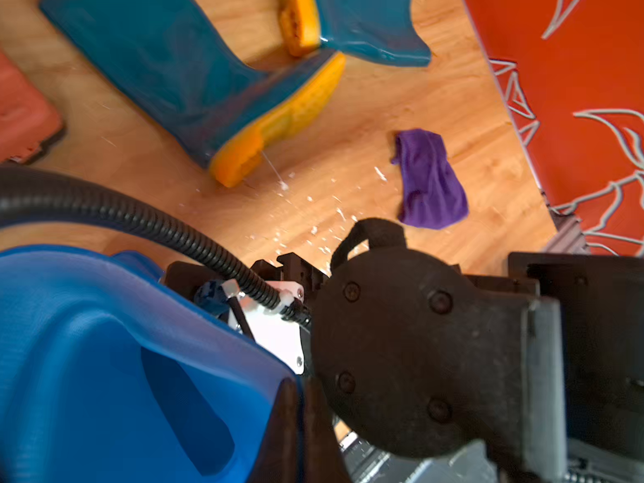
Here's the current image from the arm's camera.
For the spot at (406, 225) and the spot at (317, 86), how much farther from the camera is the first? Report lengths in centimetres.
About 12.4 centimetres.
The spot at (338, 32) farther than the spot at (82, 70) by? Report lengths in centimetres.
About 11.4 centimetres.
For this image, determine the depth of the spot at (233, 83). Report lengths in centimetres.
About 36.3 centimetres.
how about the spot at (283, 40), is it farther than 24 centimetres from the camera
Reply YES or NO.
YES.
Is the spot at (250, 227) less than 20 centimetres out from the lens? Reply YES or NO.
NO.
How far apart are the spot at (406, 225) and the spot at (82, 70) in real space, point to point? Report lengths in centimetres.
About 49.5 centimetres.
